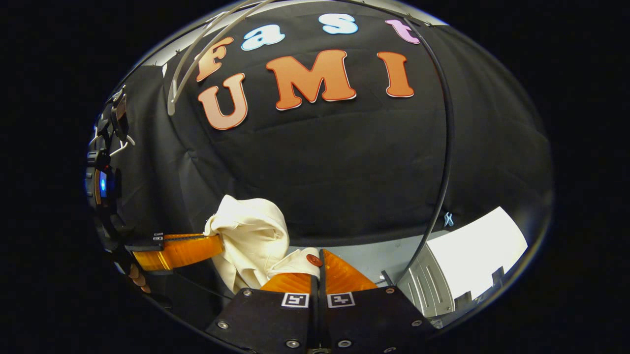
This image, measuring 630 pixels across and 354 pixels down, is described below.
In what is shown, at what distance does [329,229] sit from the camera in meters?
0.858

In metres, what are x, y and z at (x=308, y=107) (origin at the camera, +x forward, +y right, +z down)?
(0.585, -0.030, -0.345)

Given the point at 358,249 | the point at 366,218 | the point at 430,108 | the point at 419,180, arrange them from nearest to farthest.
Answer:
the point at 430,108, the point at 419,180, the point at 366,218, the point at 358,249

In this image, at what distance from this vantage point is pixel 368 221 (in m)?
0.812

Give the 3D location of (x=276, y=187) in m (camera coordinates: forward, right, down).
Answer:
(0.764, -0.196, 0.036)

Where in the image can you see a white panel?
(480, 246)

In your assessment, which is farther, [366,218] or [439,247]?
[366,218]

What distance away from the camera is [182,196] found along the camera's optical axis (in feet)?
2.381

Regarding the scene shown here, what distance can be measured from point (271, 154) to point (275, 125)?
0.154m

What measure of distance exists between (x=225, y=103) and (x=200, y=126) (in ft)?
0.731

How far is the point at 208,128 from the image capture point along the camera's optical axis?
649mm

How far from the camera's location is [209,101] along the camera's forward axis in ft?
1.877

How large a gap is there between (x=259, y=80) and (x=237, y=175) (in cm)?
55.1

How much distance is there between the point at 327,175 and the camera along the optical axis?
0.709m

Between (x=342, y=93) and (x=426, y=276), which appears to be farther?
(x=342, y=93)

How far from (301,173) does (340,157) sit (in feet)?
0.639

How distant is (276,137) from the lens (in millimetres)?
654

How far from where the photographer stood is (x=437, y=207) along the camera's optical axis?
302 millimetres
